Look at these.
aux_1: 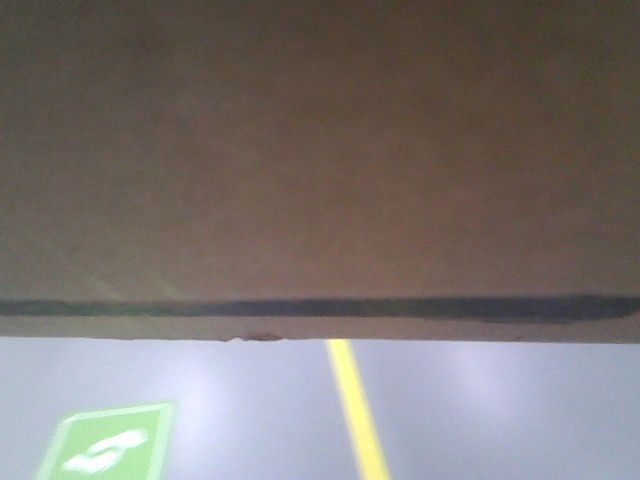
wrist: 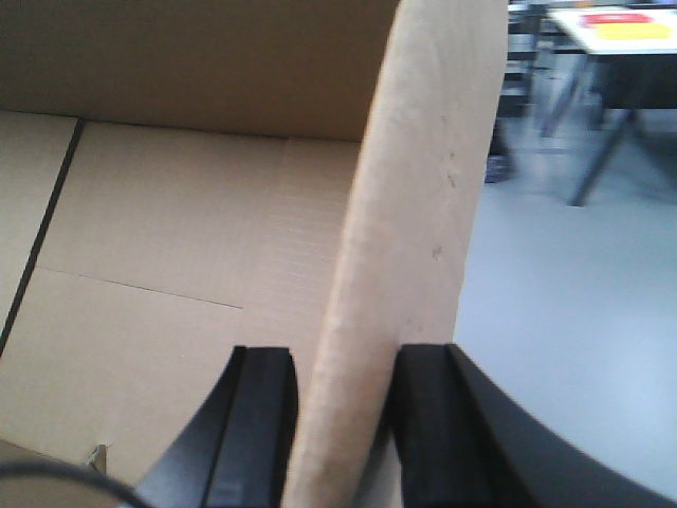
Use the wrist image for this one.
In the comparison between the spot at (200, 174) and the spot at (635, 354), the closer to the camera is the spot at (200, 174).
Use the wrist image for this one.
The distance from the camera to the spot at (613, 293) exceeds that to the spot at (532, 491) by 1.566 m.
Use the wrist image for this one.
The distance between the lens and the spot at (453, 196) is 0.169 m.
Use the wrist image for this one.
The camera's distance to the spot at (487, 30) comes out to 0.188 m.
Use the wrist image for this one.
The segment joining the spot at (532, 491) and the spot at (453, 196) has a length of 0.115 m.
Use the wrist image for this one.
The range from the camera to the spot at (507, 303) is 1.649 m.
